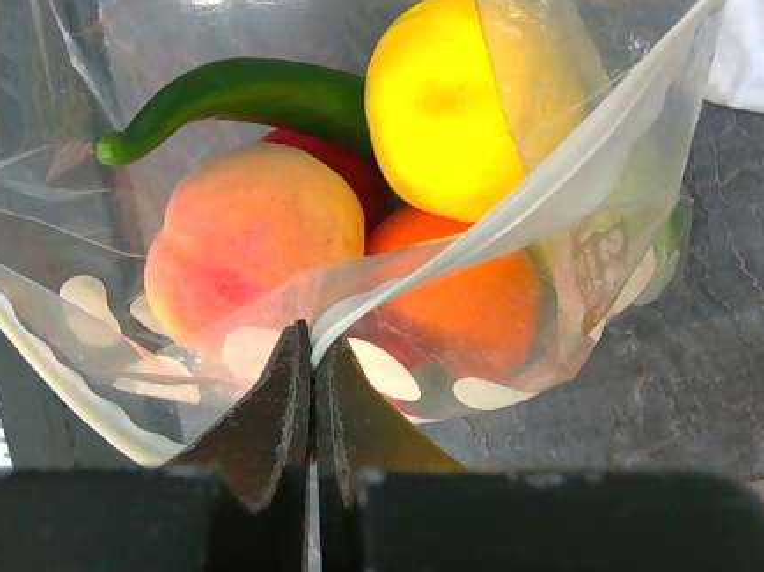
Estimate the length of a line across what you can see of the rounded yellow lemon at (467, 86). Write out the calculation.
True size: about 6.0 cm
Endpoints: (393, 187), (510, 30)
Size in the image = sqrt((510 - 393)^2 + (187 - 30)^2) = 196 px
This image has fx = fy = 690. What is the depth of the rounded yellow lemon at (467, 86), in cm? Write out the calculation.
Distance from the camera = focal length * true size / size in the image = 690 * 6.0 / 196 = 21.1 cm
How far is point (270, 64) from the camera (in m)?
0.24
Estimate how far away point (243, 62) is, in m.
0.23
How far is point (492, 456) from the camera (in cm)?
35.4
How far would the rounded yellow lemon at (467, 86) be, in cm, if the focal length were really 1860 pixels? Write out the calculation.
Distance from the camera = focal length * true size / size in the image = 1860 * 6.0 / 196 = 56.9 cm
